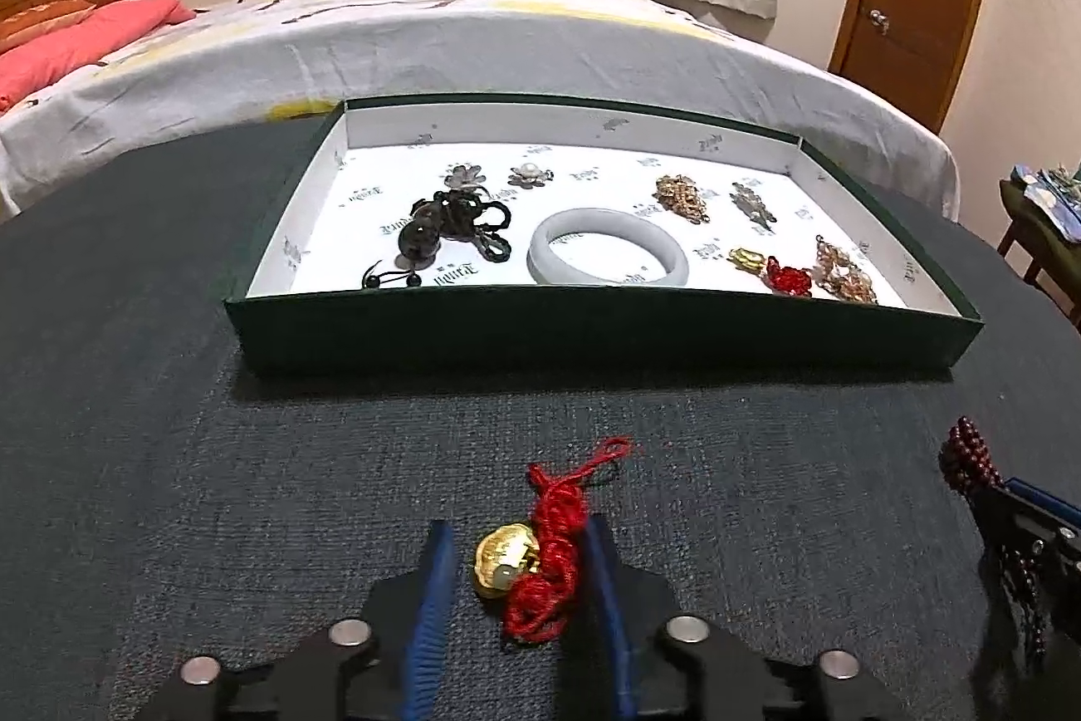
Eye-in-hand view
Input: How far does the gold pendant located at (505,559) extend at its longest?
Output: 2.0 centimetres
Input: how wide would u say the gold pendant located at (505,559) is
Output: 1.3 centimetres
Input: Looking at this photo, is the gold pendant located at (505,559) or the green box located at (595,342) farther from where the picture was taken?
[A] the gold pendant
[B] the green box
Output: B
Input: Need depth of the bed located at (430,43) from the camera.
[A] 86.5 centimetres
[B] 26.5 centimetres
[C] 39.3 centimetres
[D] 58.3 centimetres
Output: C
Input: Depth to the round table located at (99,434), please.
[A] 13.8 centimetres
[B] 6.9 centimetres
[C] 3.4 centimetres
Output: A
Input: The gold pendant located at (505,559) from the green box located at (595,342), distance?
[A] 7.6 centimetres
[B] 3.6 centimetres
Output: A
